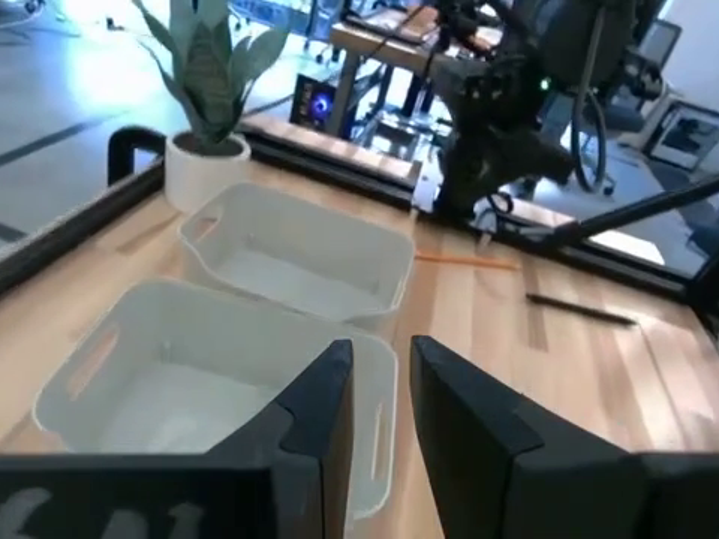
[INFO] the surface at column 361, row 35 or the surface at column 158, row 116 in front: The surface at column 361, row 35
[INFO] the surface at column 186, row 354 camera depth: 37.5 centimetres
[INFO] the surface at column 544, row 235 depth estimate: 70.0 centimetres
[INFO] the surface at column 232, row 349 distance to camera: 37.2 centimetres
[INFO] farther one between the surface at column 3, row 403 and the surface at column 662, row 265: The surface at column 662, row 265
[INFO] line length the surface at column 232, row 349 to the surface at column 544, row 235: 49.9 centimetres
